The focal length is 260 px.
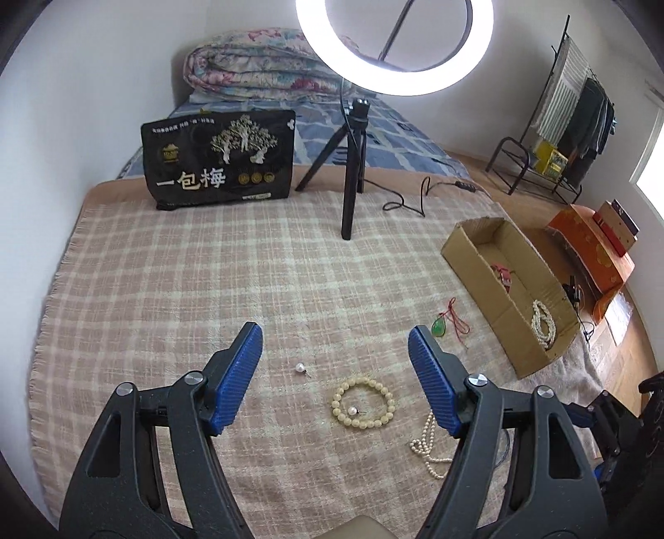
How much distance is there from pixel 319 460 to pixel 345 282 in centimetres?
21.0

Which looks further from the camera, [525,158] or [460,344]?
[525,158]

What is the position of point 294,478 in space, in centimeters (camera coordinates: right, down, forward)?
(-3.4, 19.1, 16.3)

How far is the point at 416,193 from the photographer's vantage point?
0.50 meters

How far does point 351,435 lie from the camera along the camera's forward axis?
200 millimetres

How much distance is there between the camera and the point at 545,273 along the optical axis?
0.34m

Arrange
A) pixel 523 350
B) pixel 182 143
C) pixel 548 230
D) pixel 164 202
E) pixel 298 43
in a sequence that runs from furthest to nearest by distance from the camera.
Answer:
pixel 548 230 > pixel 298 43 > pixel 164 202 > pixel 182 143 > pixel 523 350

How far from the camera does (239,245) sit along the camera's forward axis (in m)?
0.33

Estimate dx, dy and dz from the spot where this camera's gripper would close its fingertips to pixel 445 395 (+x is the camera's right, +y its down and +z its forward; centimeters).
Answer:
(3.7, 0.9, -6.0)

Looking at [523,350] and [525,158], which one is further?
[525,158]

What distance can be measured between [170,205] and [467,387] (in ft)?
1.41

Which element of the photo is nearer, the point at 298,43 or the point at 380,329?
the point at 380,329

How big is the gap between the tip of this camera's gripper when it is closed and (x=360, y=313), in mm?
166

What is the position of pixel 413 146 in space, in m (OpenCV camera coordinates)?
(0.270, -0.384, 0.763)

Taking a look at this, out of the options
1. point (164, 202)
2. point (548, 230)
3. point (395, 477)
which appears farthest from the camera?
point (548, 230)

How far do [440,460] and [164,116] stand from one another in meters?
1.10

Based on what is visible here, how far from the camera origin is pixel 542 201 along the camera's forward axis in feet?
5.64

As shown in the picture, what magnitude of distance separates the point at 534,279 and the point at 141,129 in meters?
0.69

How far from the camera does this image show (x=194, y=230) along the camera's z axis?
325 millimetres

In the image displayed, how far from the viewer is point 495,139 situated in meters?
1.70

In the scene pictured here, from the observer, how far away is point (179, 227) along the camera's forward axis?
12.67 inches

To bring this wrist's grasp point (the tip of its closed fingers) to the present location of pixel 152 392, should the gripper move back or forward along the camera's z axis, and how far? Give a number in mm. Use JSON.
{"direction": "back", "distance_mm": 68}

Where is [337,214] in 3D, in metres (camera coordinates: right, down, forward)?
(0.007, -0.076, 0.405)

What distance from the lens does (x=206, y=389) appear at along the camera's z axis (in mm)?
67

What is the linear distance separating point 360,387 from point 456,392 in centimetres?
18.9

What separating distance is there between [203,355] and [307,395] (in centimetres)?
11.1

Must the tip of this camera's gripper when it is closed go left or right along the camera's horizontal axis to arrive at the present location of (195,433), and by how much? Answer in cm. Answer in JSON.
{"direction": "left", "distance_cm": 3.5}
